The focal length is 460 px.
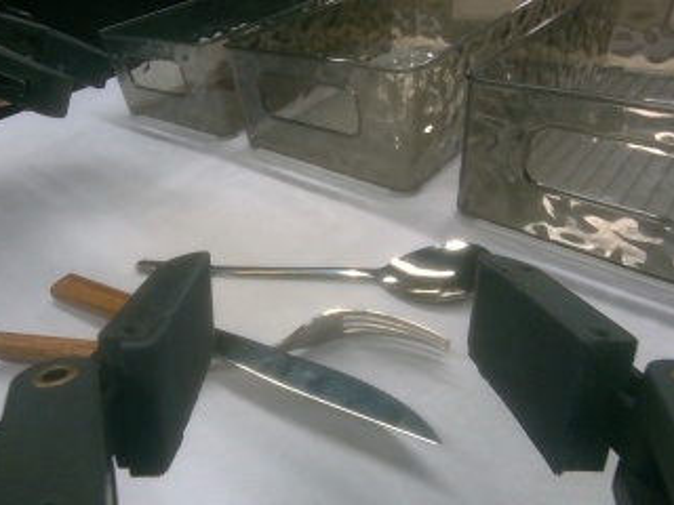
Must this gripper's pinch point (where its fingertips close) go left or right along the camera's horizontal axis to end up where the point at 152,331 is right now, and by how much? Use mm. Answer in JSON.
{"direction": "left", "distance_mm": 28}

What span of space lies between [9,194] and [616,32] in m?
0.500

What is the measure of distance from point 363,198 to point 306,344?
4.86 inches

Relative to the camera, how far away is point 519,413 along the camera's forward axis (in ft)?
0.282

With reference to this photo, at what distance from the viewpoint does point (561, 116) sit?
0.198 m

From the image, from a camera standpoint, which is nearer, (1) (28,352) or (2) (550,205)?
(1) (28,352)

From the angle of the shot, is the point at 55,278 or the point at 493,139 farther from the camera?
the point at 55,278

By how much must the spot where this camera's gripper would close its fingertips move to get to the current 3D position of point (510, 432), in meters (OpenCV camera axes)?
(0.060, 0.056, 0.051)

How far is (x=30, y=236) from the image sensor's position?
0.284m

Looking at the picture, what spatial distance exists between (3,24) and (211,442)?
276mm

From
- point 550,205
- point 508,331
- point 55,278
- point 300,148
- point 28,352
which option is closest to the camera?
point 508,331

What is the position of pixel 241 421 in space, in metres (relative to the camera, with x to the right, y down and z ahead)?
(-0.037, 0.065, 0.173)

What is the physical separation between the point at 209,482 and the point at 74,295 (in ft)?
0.404

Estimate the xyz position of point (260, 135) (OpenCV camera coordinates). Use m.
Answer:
(-0.058, -0.088, 0.340)

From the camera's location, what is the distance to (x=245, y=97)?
0.326 meters

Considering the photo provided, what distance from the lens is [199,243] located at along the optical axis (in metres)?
0.264

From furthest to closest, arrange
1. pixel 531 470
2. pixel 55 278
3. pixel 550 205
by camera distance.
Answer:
pixel 55 278, pixel 550 205, pixel 531 470

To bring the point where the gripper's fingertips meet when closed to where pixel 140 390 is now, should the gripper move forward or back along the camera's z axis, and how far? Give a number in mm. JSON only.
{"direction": "back", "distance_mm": 47}

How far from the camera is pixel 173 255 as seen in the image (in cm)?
25.8

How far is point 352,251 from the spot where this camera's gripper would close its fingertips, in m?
0.136

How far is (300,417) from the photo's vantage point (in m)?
0.173

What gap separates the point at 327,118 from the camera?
0.305 meters

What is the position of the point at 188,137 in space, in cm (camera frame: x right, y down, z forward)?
(-12.7, -9.8, 38.1)

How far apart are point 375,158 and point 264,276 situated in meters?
0.101

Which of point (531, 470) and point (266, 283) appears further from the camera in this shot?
point (266, 283)

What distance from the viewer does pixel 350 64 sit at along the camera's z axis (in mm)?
250

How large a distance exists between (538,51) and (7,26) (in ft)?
1.037
